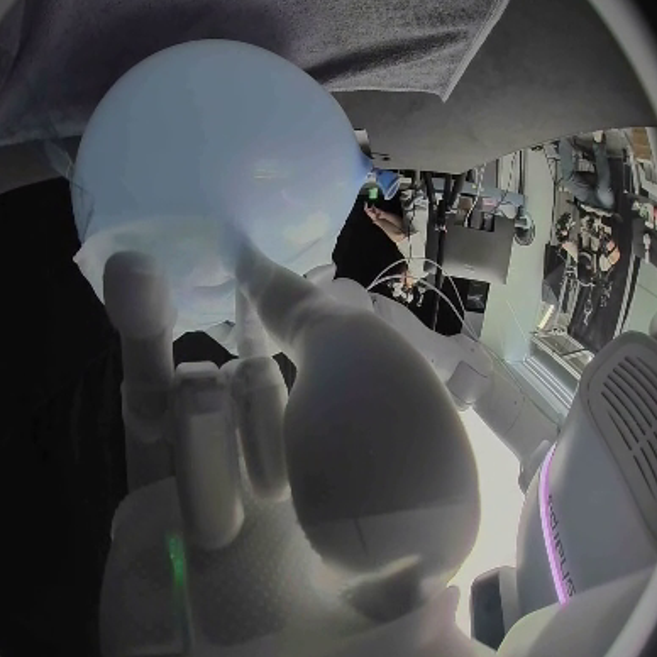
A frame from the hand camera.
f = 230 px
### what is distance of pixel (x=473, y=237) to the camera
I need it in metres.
Approximately 1.226 metres.

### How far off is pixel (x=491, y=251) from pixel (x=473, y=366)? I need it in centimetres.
~114.6 centimetres

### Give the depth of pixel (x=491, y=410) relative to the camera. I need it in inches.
Roughly 16.1 inches.

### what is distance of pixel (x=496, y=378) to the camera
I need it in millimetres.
416 millimetres or so.

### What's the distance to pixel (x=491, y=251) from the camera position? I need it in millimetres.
Close to 1209 millimetres.

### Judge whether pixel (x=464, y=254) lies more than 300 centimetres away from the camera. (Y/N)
N

